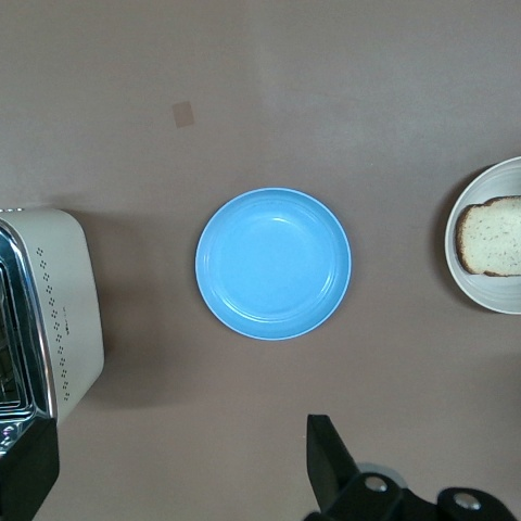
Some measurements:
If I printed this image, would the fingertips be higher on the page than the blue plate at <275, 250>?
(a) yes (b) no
b
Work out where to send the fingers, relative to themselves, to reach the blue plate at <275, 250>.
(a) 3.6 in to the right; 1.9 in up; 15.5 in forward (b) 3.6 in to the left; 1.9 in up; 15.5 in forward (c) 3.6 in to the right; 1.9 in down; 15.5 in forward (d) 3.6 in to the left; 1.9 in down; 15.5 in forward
a
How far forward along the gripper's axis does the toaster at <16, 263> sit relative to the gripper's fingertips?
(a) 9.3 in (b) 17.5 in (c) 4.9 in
a
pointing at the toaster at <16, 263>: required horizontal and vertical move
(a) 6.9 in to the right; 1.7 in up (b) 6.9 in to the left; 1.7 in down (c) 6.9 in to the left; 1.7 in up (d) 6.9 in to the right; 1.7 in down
c
